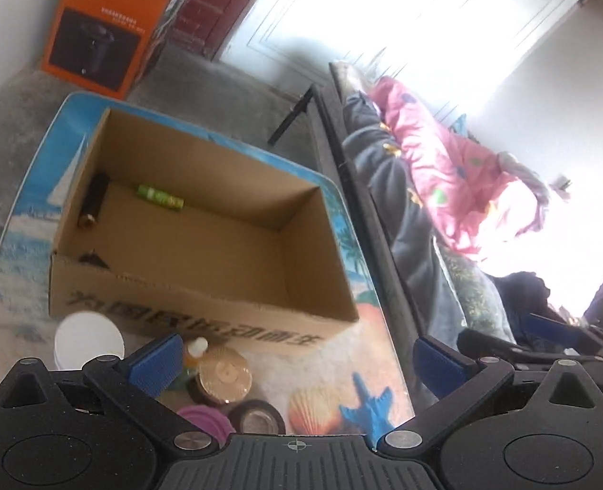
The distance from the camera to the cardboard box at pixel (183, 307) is 28.8 centimeters.
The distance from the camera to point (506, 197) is 81.5 centimeters.
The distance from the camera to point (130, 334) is 32.2 centimeters.
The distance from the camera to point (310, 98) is 147.6 centimeters.
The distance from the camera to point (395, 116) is 105.8 centimeters.
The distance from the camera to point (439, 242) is 76.2 centimeters.
